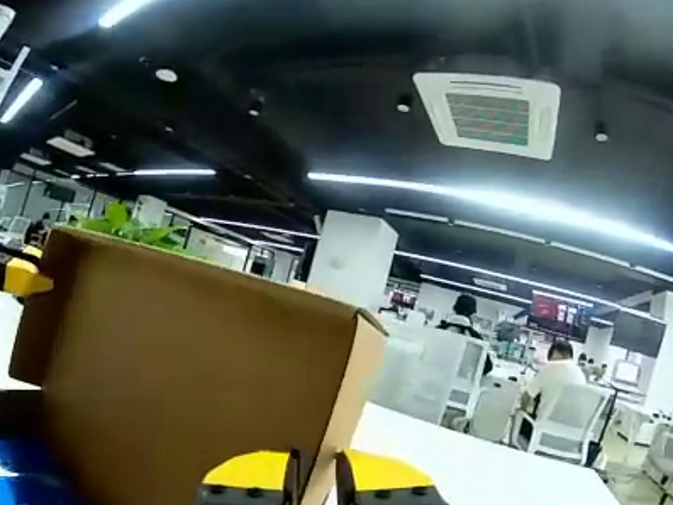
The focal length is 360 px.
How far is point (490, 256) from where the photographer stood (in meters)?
5.372

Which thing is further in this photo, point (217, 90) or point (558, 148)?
point (217, 90)

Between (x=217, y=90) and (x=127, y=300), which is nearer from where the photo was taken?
(x=127, y=300)

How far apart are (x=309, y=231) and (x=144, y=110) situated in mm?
2973

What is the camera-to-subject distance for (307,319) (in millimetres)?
151

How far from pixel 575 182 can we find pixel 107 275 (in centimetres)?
357.8

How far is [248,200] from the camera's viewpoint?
5241 mm

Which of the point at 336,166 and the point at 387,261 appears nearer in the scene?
the point at 336,166

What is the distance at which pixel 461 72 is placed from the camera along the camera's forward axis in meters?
1.982

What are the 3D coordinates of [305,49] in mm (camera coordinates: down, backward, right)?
(-1517, -2345, -191)

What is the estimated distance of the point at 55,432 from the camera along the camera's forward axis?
0.203m

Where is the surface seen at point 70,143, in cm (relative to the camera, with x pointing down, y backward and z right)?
(-176.2, -402.8, -386.0)

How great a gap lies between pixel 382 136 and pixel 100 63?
116.49 inches

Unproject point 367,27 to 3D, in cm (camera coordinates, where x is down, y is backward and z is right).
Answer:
(-147.4, -199.5, 23.0)

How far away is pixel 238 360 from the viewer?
0.522ft

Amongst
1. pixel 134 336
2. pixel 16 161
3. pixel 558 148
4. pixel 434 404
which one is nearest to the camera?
pixel 134 336

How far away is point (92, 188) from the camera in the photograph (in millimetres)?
4707

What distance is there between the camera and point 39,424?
21.5cm

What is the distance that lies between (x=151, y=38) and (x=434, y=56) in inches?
88.95

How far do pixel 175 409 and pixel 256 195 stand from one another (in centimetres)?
527.8

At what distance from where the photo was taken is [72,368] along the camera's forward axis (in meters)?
0.214

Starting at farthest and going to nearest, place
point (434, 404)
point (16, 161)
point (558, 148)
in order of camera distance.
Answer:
point (16, 161), point (558, 148), point (434, 404)

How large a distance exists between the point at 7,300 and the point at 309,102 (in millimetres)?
2886
